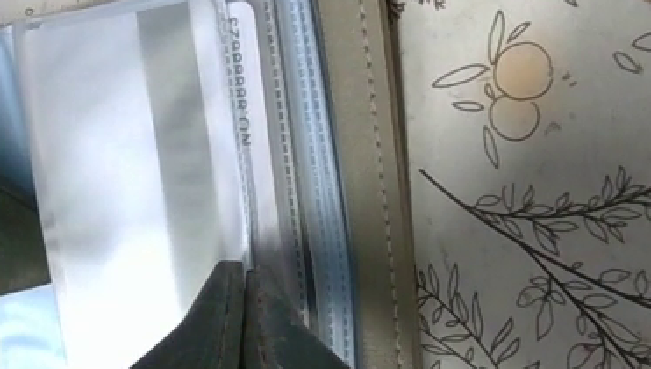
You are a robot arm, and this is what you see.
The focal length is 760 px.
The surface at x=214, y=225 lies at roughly fifteen centimetres from the camera.
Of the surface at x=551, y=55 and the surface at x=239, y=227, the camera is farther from the surface at x=239, y=227.
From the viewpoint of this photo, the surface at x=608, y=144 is twelve centimetres away.
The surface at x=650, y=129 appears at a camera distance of twelve centimetres.
